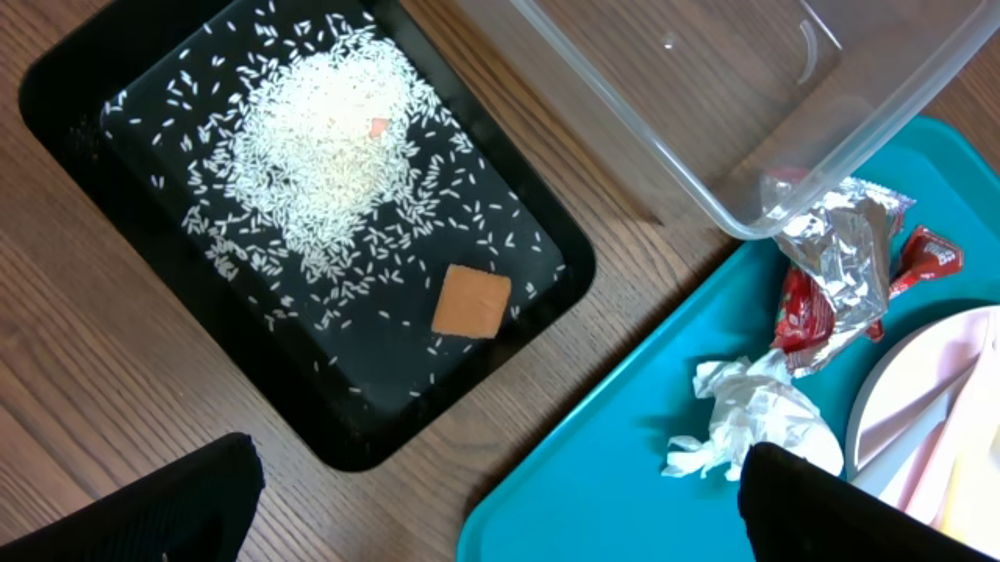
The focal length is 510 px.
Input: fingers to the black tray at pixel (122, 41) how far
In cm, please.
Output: 30.9 centimetres.
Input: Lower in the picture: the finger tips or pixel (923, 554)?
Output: Pixel (923, 554).
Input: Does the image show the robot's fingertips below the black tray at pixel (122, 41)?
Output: Yes.
